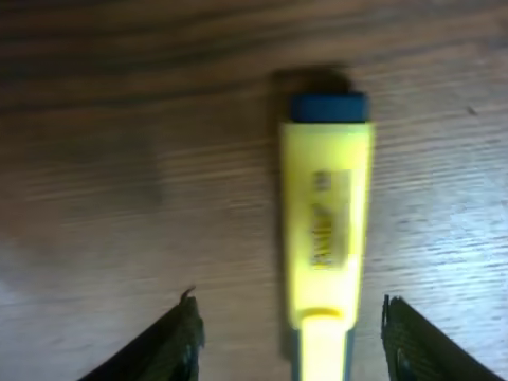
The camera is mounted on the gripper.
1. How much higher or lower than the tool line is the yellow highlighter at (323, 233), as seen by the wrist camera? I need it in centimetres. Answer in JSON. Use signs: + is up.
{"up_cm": 1.3}
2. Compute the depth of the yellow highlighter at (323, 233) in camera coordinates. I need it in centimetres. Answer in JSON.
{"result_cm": 10.8}
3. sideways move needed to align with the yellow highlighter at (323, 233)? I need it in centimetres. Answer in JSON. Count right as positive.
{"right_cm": 0.9}
